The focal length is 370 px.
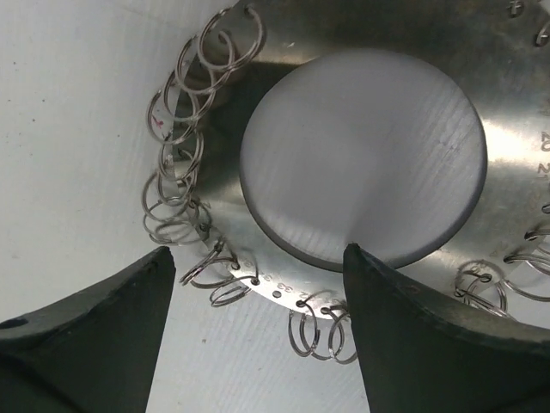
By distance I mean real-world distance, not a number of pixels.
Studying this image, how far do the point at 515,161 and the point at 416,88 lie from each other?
4.2 centimetres

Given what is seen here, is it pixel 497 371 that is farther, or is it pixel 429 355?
pixel 429 355

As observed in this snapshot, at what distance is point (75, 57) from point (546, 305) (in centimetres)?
20.9

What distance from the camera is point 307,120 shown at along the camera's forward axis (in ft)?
0.44

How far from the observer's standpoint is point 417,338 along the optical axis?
0.08m

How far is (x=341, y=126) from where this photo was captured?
131 millimetres

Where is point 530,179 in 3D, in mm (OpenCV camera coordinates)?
(86, -9, 127)

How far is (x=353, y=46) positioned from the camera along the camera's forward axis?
117 millimetres

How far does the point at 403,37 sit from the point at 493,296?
0.11 metres

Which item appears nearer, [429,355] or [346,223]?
[429,355]

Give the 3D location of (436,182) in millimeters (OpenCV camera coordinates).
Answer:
(58, -8, 135)

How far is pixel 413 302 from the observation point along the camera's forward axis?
0.09 m

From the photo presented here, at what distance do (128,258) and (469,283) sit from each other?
0.505 feet

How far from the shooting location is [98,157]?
0.16 meters

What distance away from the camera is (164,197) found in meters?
0.16

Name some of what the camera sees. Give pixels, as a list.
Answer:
- keyring (530, 112)

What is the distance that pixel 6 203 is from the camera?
178 mm

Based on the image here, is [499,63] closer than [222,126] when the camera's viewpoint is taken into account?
Yes
